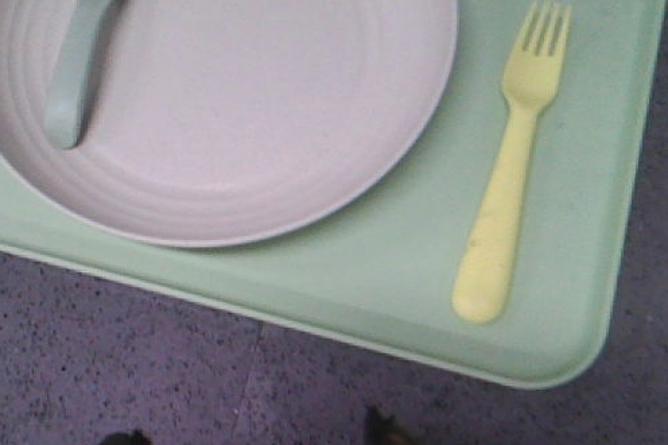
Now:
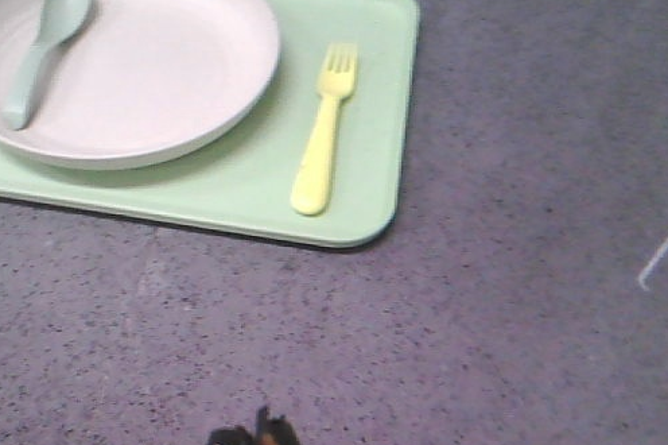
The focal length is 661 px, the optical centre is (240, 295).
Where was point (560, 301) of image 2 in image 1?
out of view
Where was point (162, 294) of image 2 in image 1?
[269, 433]
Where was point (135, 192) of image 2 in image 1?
[233, 259]
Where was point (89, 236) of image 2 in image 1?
[172, 328]
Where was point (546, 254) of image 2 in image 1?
out of view
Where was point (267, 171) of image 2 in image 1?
[419, 234]
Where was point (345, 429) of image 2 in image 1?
out of view
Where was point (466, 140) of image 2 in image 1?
out of view
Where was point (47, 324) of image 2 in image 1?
out of view
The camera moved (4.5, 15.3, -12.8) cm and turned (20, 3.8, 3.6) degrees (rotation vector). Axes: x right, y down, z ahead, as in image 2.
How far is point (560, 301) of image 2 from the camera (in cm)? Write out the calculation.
Match in image 1: out of view, so can't triangulate
Depth ≈ 37.1 cm
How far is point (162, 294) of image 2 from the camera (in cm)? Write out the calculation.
Match in image 1: (269, 433)
Lens distortion: small
Corrected for the turn = (269, 433) rotated by (-20, -3.8, -3.6) degrees = (244, 703)
Parallax in y = 703 − 294 = 409 px
Pixels from centre = 703 − 295 = 408 px
Depth = (focal length × move down − pixels from centre × move ahead) / parallax = (661 × 15.3 − 408 × (-12.8)) / 409 = (10113.3 − (-5222.4)) / 409 = 15335.7 / 409 = 37.5 cm
